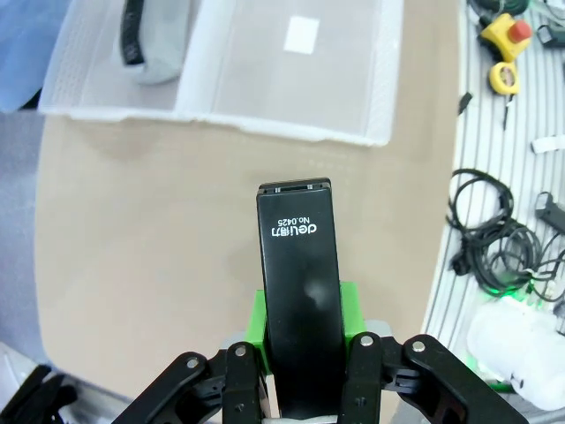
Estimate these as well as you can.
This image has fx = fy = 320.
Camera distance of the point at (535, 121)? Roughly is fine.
Roughly 48 centimeters.

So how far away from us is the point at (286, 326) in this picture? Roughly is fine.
Roughly 11 centimeters.

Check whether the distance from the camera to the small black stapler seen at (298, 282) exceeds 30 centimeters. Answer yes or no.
No.

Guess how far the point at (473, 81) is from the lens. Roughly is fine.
Roughly 48 centimeters.

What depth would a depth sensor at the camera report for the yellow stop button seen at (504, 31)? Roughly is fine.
Roughly 42 centimeters.

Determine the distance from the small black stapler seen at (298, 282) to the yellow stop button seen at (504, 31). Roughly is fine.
Roughly 62 centimeters.

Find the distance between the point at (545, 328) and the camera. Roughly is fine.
Roughly 37 centimeters.

